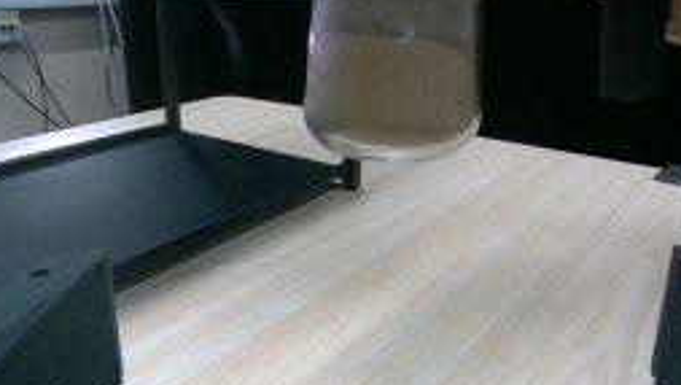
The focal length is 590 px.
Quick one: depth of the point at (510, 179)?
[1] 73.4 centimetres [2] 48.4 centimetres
[2] 48.4 centimetres
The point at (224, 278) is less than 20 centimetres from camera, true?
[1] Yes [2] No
[2] No
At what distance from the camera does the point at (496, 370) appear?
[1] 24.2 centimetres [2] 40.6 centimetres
[1] 24.2 centimetres
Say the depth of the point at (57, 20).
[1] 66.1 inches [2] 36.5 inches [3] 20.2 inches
[1] 66.1 inches
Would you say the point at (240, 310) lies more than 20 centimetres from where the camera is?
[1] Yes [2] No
[1] Yes
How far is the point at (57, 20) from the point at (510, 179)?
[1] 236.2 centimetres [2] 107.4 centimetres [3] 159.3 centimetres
[3] 159.3 centimetres
